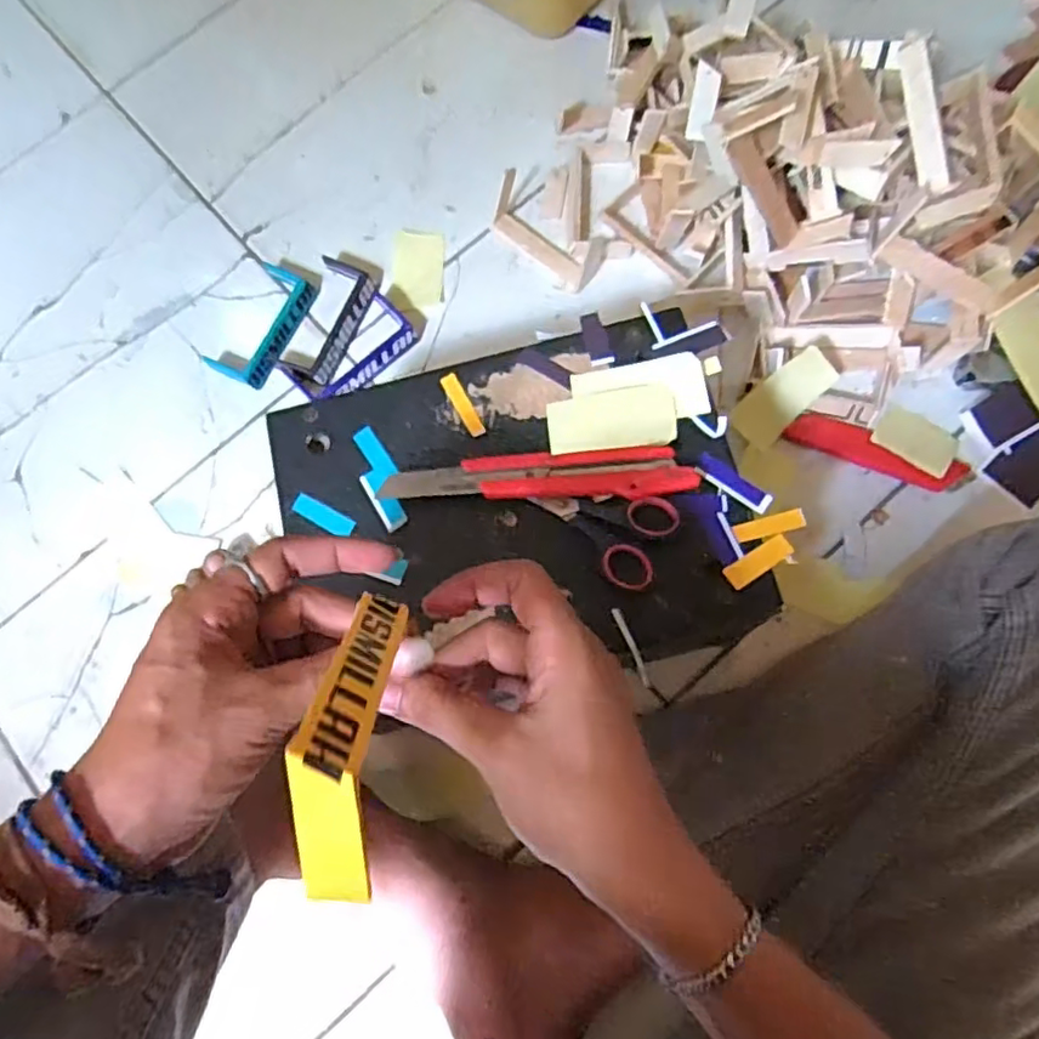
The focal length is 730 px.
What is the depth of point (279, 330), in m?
0.630
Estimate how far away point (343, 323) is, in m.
0.624
